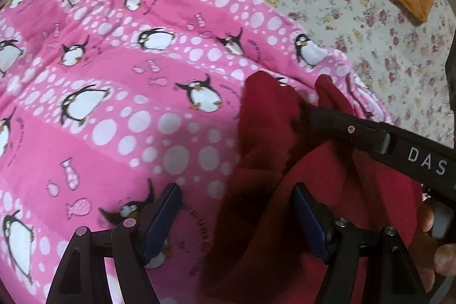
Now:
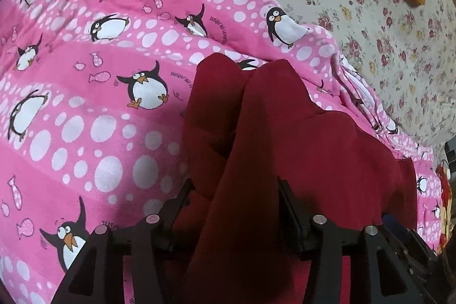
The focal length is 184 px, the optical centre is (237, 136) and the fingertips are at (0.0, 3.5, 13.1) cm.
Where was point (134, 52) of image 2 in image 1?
[185, 64]
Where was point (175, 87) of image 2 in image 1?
[226, 97]
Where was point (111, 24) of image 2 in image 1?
[159, 37]
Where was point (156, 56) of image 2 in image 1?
[205, 69]
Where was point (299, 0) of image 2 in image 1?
[320, 26]
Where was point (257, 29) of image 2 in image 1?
[286, 51]
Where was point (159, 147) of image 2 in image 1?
[219, 141]
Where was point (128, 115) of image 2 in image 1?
[190, 114]
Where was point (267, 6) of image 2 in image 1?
[295, 32]
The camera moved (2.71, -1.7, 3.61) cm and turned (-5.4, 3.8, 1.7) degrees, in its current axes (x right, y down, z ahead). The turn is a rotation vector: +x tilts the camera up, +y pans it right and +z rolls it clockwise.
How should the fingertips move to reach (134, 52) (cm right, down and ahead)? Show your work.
In image 1: (185, 64)
Lens distortion: too large to triangulate
Estimated depth: about 15.1 cm
Right of the camera: about -10.4 cm
Down from the camera: about -8.6 cm
From the fingertips = (right, down, depth) - fingertips = (-10.4, -8.6, 15.1) - (0.0, 3.5, 13.1) = (-10.4, -12.1, 2.0) cm
Between the fingers? no
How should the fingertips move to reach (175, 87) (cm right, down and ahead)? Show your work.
In image 1: (226, 97)
Lens distortion: too large to triangulate
Estimated depth: about 14.8 cm
Right of the camera: about -5.3 cm
Down from the camera: about -4.2 cm
From the fingertips = (right, down, depth) - fingertips = (-5.3, -4.2, 14.8) - (0.0, 3.5, 13.1) = (-5.3, -7.7, 1.7) cm
Between the fingers? no
